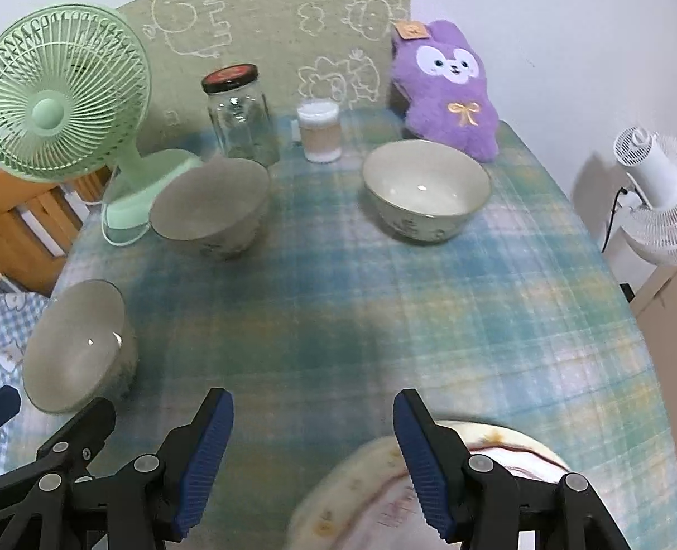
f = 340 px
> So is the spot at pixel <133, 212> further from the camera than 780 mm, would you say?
no
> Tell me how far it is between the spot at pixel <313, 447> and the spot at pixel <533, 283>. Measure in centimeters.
26.1 cm
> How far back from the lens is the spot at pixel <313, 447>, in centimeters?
23.1 cm
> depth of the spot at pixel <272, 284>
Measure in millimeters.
326 mm
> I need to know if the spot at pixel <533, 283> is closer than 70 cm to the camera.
yes
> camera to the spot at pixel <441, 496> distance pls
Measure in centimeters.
6.8 cm
